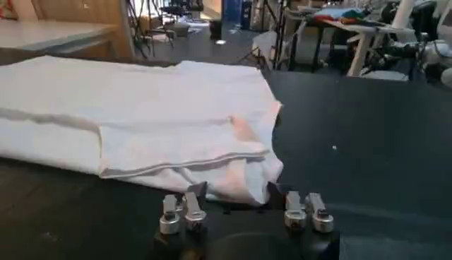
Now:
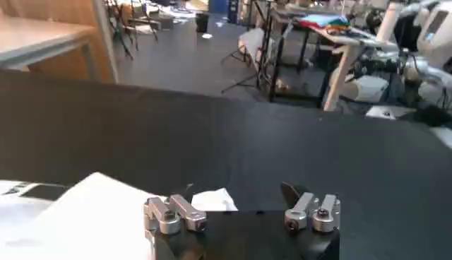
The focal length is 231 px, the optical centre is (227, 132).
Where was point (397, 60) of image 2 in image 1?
[415, 45]
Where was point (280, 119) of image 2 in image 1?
[297, 80]
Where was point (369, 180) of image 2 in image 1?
[387, 121]
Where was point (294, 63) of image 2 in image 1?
[309, 62]
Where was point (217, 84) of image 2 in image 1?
hidden
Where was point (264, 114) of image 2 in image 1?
[281, 77]
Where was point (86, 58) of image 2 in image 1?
[110, 53]
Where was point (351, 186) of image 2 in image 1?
[370, 124]
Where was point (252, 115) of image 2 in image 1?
[269, 78]
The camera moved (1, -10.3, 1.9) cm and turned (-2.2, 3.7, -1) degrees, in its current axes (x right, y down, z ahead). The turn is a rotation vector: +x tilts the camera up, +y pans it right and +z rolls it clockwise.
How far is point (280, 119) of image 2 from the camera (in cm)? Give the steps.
Same point in image 1: (297, 80)
Lens distortion: small
With the camera's turn undone = (297, 80) rotated by (2.2, -3.7, 1) degrees = (283, 73)
Parallax in y = 73 - 119 = -46 px
Pixels from centre = 73 - 132 = -59 px
Depth = (focal length · move down - pixels from centre · move ahead) / parallax = (231 · (-10.3) - (-59) · 1.9) / (-46) = (-2379.3 - (-112.1)) / (-46) = -2267.2 / (-46) = 49.3 cm
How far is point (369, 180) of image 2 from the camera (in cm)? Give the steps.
Same point in image 1: (387, 121)
Lens distortion: small
With the camera's turn undone = (387, 121) rotated by (2.2, -3.7, 1) degrees = (366, 115)
Parallax in y = 115 - 180 = -65 px
Pixels from centre = 115 - 132 = -17 px
Depth = (focal length · move down - pixels from centre · move ahead) / parallax = (231 · (-10.3) - (-17) · 1.9) / (-65) = (-2379.3 - (-32.3)) / (-65) = -2347 / (-65) = 36.1 cm
